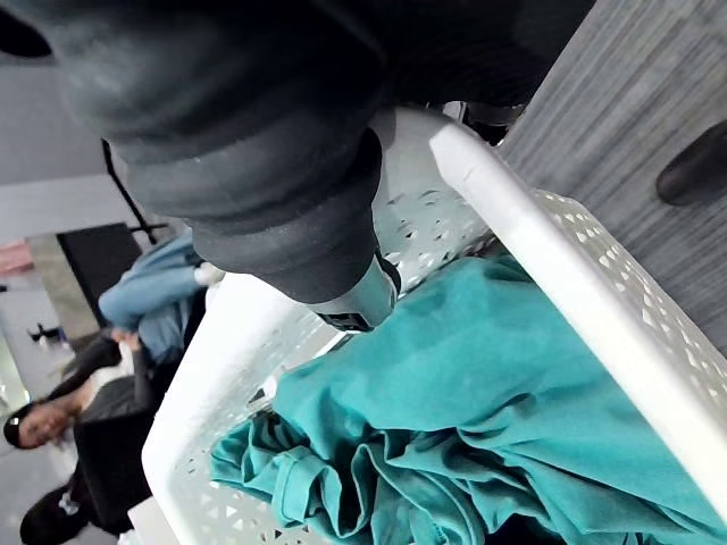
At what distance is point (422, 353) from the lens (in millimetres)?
159

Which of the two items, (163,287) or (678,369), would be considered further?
(163,287)

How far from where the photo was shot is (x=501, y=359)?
0.145m

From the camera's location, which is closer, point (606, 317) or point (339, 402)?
point (606, 317)

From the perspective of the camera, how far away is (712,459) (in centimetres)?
7.1

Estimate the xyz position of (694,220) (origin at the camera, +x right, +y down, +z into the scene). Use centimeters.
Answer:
(50.9, -9.2, 50.4)

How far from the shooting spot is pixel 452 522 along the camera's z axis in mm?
157

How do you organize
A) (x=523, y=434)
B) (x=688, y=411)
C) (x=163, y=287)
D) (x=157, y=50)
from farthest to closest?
(x=163, y=287), (x=523, y=434), (x=688, y=411), (x=157, y=50)

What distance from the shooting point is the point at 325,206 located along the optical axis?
0.218ft

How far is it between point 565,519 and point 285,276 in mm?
147

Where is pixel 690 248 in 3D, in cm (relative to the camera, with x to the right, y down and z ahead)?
(51.4, -5.3, 51.7)

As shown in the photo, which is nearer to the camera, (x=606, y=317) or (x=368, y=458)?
(x=606, y=317)

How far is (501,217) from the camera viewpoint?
8.8cm

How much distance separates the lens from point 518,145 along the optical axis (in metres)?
0.650

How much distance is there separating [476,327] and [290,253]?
104mm

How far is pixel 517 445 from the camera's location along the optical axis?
0.141 meters

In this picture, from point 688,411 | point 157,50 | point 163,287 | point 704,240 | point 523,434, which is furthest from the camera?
point 163,287

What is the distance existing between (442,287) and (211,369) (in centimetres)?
10.8

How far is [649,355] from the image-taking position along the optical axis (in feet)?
0.258

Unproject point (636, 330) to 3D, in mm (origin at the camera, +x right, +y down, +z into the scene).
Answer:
(67, 11, 80)

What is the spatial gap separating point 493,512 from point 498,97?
0.160m

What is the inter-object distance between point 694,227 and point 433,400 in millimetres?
605

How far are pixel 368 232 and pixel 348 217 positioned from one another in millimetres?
11
